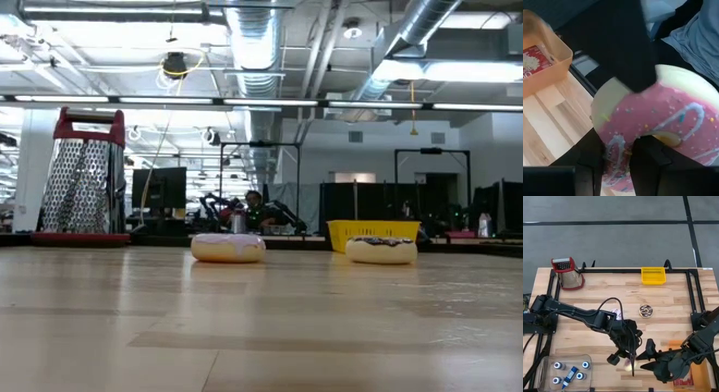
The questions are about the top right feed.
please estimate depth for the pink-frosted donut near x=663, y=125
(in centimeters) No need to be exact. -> I'd estimate 8 cm.
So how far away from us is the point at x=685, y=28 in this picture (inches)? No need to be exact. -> About 34 in from the camera.
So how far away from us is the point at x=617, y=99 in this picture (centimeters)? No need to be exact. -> 7 cm from the camera.
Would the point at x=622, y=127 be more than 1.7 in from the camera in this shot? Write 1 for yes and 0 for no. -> 1
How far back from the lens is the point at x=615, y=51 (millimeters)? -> 62 mm from the camera.
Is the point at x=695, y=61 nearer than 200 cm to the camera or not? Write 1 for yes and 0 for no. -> 1
